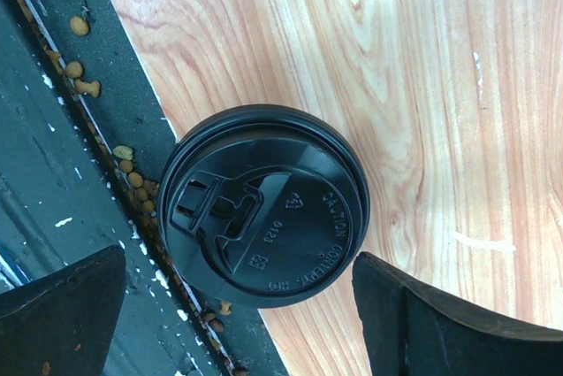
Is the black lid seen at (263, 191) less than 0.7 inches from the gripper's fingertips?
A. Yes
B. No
B

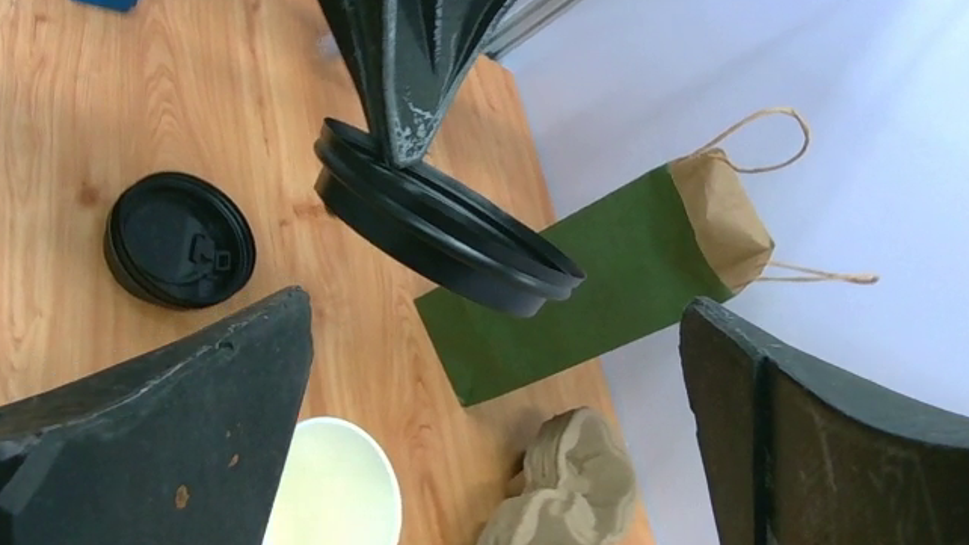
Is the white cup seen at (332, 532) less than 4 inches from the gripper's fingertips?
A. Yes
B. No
B

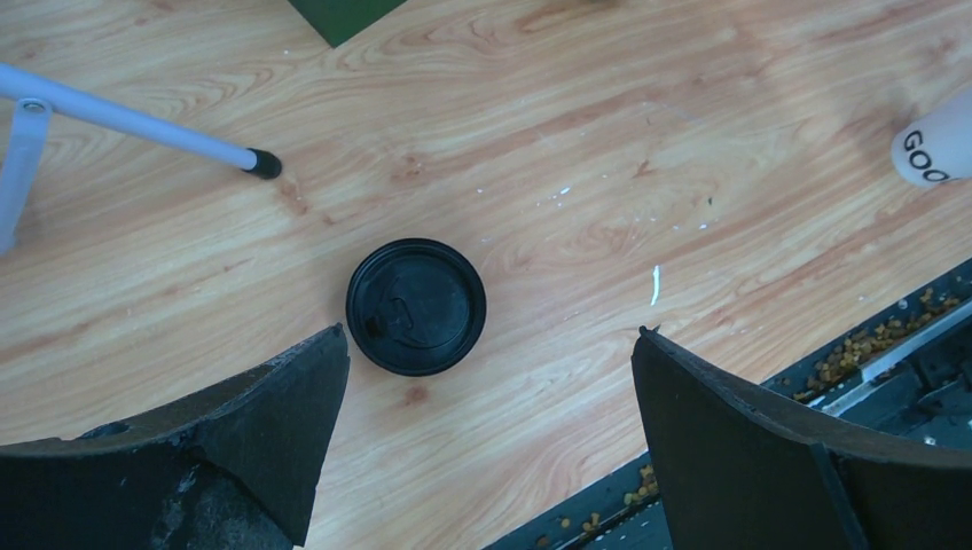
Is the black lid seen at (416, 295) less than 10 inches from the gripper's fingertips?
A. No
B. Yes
B

